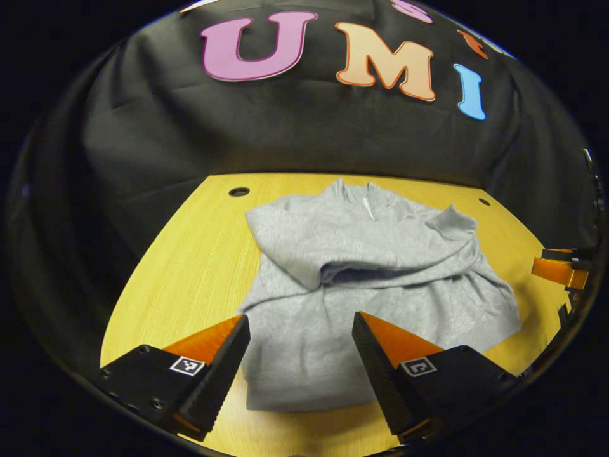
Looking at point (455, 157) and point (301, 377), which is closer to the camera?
point (301, 377)

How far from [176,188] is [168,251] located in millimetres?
356

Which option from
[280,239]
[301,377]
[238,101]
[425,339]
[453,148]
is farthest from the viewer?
[453,148]

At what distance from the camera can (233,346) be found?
0.096m

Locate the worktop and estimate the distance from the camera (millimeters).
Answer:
(183, 273), 271 millimeters

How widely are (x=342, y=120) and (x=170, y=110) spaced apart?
504 millimetres

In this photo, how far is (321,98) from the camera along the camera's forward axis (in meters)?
0.450

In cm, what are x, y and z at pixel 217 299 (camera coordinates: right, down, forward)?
(-11.6, 10.8, 23.9)

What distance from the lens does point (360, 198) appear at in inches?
17.93

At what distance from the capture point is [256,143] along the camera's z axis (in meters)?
0.529

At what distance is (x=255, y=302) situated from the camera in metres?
0.228

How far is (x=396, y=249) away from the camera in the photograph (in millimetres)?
279

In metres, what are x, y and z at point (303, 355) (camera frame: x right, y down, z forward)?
(-0.001, 0.149, 0.172)

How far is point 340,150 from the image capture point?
1.855 feet

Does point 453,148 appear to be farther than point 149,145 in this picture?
Yes

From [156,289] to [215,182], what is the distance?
41.2cm

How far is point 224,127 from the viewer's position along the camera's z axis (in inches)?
18.75

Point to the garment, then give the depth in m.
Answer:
[342,330], 0.202 m

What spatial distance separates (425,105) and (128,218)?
1068 millimetres
